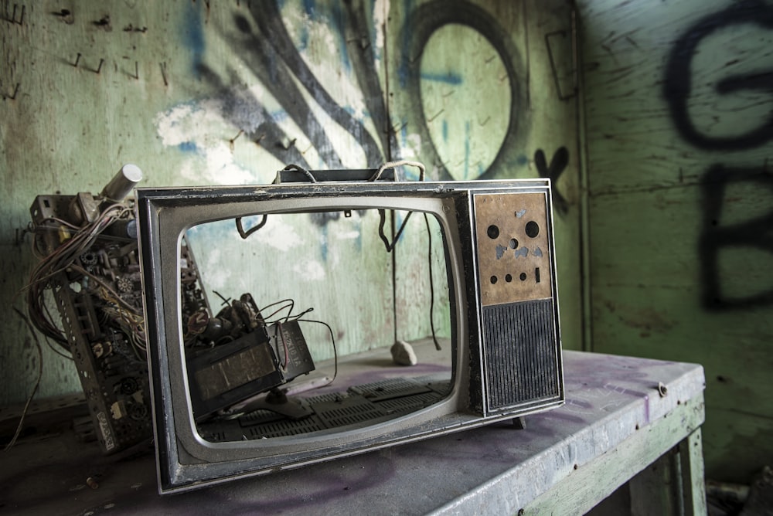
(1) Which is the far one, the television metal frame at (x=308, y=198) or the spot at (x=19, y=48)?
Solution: spot at (x=19, y=48)
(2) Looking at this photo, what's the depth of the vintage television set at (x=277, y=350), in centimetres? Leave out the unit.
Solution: 96.1
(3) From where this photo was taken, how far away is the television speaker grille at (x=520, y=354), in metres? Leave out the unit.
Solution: 0.966
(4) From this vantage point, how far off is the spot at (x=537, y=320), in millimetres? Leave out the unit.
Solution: 979
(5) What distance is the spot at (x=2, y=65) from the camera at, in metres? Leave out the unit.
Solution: 1.123
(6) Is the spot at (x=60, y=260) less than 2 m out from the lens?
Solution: yep
